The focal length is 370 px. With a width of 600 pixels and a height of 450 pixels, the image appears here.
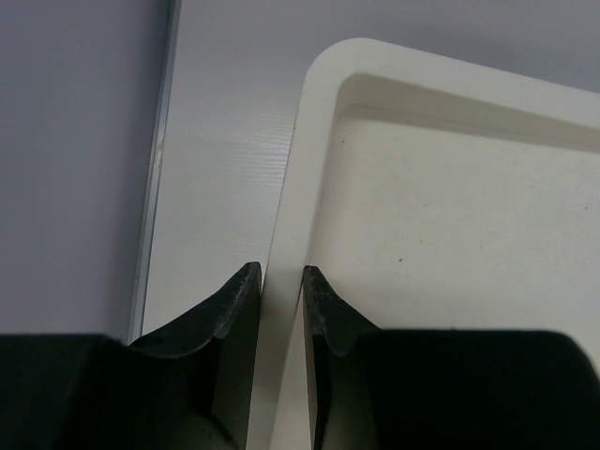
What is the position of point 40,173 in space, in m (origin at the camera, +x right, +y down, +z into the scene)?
(-0.211, -0.047, 0.299)

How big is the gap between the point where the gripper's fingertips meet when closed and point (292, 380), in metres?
0.054

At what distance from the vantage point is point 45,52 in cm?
28.9

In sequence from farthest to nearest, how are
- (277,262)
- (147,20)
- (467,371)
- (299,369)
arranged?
1. (147,20)
2. (299,369)
3. (277,262)
4. (467,371)

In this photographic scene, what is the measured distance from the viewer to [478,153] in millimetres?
174

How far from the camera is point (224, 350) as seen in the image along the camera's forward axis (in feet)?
0.261

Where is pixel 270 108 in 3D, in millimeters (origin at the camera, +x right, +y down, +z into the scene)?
(-29, -143, 427)

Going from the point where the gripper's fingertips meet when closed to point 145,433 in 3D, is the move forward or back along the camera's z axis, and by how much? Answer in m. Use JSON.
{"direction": "back", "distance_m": 0.102}

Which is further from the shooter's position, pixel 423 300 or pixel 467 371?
pixel 423 300

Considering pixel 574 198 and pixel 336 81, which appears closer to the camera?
pixel 336 81

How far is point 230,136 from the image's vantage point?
0.430 metres

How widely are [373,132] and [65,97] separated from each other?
0.284 m

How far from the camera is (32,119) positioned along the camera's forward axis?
28.4cm

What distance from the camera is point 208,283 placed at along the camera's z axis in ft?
1.402

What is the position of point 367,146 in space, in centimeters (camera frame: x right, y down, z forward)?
(3.4, -4.0, 17.6)

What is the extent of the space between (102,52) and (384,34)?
0.996 ft

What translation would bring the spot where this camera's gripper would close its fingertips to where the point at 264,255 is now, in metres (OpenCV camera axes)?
(-0.030, 0.012, 0.275)

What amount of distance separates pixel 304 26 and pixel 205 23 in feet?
0.387

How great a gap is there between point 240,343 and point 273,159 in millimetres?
344

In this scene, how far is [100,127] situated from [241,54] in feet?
0.591

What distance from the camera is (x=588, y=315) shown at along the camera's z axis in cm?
17.3

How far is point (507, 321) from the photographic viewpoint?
174 mm

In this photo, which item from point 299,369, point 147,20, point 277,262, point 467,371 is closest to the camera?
point 467,371

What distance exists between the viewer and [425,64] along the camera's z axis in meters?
0.148

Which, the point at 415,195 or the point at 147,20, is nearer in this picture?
the point at 415,195

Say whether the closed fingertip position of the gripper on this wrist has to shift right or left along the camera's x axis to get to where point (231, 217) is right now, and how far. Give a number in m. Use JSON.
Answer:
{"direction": "left", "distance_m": 0.070}

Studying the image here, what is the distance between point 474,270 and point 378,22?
0.357m
